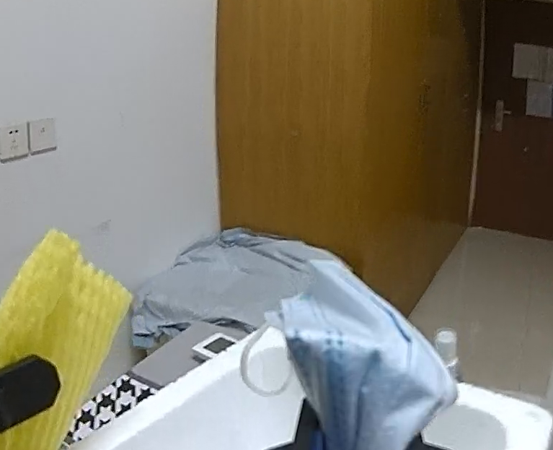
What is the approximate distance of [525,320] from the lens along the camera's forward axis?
2.002 metres

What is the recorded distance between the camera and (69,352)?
0.138m

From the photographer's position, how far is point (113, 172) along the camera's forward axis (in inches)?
49.17

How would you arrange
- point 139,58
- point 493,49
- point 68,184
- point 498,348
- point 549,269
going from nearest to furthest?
point 68,184
point 139,58
point 498,348
point 549,269
point 493,49

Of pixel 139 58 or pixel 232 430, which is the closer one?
pixel 232 430

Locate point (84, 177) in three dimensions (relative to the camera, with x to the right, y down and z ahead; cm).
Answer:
(-54.2, -14.8, 116.2)

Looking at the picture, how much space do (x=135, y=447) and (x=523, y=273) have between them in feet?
9.705

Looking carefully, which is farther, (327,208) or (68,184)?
(327,208)

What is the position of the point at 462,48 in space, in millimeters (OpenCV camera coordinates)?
(1122, -1178, 2501)

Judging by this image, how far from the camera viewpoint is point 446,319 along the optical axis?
207.8 cm

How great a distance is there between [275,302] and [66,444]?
84.7 cm

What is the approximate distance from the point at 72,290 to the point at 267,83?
141.4 cm

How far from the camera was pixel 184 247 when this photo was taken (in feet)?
5.119

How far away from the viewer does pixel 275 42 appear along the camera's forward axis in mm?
1405

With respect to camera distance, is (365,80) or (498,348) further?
(498,348)

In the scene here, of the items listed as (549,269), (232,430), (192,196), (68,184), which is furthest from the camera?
(549,269)

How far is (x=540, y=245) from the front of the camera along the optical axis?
3125 mm

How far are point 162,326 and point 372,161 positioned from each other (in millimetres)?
824

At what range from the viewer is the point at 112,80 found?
1.185 meters

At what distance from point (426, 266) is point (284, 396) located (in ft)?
7.323

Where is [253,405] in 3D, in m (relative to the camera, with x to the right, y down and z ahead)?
(-0.016, 0.103, 0.241)

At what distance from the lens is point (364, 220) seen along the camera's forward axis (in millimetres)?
1403
